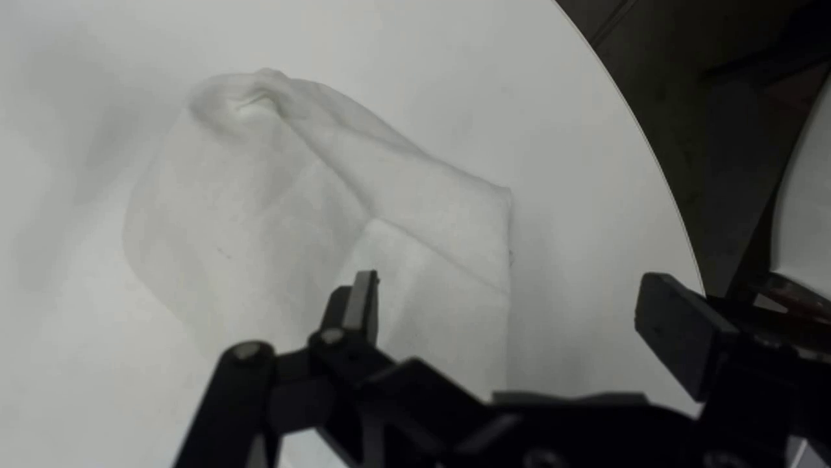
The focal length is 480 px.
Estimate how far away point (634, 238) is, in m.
0.31
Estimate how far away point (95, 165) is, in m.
0.30
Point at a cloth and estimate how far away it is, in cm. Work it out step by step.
Pixel: (289, 195)
Endpoints: (132, 195), (508, 254)
Apparent size = sqrt((508 - 132)**2 + (254 - 195)**2) = 381 px
True size ~ 20.0 cm
Distance = focal length * true size / apparent size = 480 * 20.0 / 381 = 25.2 cm
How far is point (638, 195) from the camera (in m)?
0.31
